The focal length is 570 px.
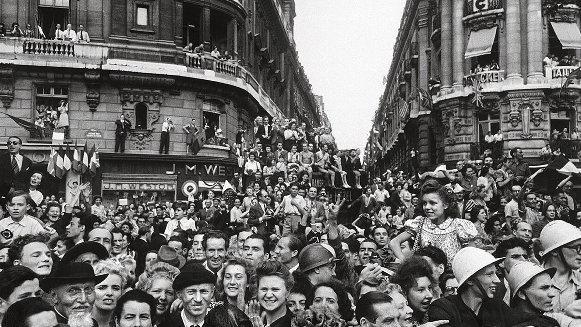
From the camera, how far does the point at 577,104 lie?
27.3 meters

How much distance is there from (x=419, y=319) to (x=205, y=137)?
67.0ft

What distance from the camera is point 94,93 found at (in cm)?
2344

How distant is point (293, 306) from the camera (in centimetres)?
545

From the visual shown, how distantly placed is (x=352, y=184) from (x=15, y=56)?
13903 mm

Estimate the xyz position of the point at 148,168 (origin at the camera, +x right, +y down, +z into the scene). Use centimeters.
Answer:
(-586, 20, 2369)

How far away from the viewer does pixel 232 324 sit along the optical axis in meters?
4.71

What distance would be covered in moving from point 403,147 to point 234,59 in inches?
977

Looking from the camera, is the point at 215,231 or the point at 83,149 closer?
the point at 215,231

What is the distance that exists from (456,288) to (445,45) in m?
28.2

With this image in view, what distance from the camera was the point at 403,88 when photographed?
50125 mm

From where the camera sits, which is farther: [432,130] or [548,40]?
[432,130]

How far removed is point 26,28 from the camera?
74.9ft

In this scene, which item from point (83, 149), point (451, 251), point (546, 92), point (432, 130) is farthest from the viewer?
point (432, 130)

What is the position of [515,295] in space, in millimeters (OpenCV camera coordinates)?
(1896, 1115, 4844)

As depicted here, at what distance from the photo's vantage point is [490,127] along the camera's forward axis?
2870cm

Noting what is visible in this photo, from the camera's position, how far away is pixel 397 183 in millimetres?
21094

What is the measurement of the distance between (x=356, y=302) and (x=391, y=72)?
212 ft

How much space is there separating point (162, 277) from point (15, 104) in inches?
771

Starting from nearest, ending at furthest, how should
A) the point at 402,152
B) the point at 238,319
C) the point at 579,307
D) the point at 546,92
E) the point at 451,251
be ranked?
the point at 579,307 → the point at 238,319 → the point at 451,251 → the point at 546,92 → the point at 402,152

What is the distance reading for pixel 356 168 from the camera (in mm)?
21719

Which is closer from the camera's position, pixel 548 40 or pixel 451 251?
pixel 451 251

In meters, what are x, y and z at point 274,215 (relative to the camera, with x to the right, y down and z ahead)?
(-0.37, 1.21, 13.43)
